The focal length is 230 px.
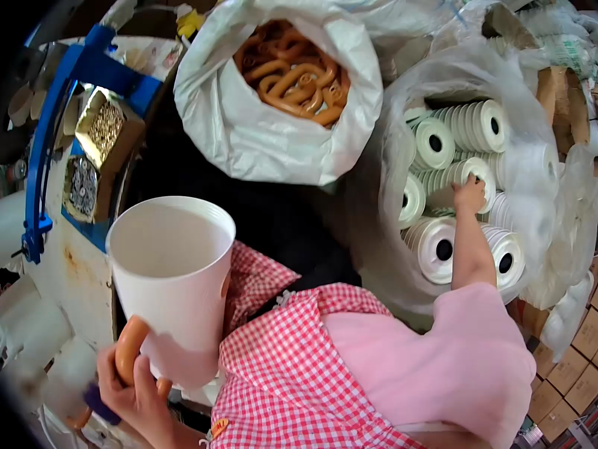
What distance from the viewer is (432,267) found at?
1.679ft

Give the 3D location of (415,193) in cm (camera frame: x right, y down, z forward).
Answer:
(34.7, -9.6, 62.2)

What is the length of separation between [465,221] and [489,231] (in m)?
0.135

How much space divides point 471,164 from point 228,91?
0.662 meters

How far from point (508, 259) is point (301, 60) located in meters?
0.731

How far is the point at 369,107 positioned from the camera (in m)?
0.333

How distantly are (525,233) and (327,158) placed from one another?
22.25 inches

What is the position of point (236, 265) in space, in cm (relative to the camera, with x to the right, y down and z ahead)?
(-10.6, 6.8, 37.5)

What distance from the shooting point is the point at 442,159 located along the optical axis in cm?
63.3

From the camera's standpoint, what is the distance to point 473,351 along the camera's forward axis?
13.6cm

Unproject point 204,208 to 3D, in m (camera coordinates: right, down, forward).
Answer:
(-0.125, -0.022, 0.287)

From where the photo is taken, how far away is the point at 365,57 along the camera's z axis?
0.274 meters

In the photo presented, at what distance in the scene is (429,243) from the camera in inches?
20.12

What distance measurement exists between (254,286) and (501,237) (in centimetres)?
58.5

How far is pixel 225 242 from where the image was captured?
0.901 feet

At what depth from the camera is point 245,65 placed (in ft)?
1.295

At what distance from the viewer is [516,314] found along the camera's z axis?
3.238 ft

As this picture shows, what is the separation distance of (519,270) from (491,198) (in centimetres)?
25.7
